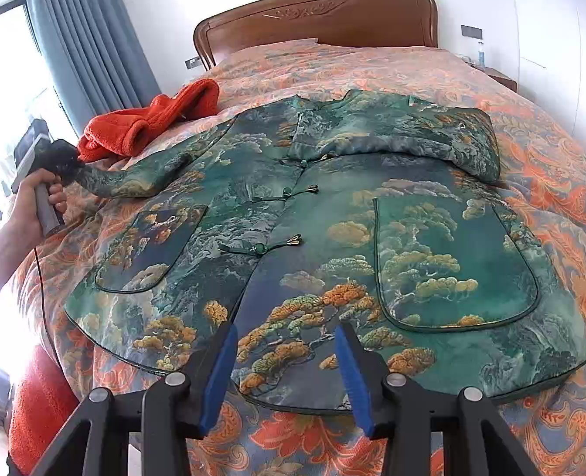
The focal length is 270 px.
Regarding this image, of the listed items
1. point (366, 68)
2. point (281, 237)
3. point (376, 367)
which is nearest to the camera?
point (376, 367)

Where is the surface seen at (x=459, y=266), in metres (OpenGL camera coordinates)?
(0.138, -0.021, -0.190)

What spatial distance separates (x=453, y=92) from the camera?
52.2cm

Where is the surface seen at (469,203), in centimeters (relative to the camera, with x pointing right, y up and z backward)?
(18.6, 3.8, -23.5)

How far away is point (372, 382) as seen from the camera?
7.4 cm

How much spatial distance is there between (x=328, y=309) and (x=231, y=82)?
5.000 ft

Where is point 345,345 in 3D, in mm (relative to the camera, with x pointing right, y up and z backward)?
(21, -41, -96)

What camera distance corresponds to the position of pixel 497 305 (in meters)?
0.153

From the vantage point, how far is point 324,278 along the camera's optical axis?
21.3cm

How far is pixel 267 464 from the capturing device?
0.153 metres

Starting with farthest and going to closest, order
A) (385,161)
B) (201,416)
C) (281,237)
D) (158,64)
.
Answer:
1. (158,64)
2. (385,161)
3. (281,237)
4. (201,416)

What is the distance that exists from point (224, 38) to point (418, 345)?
232.4 centimetres

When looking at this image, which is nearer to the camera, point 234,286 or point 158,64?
point 234,286

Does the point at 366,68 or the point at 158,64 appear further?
the point at 158,64

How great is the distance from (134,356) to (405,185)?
1.094 ft

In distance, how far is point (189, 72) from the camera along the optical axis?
2001 mm

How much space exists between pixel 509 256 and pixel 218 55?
2334 mm

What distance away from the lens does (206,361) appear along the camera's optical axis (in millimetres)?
80

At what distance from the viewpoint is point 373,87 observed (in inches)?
23.07

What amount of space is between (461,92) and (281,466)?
81.5 centimetres

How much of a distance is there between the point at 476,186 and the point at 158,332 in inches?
15.21

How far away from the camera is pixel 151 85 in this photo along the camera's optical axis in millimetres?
2069
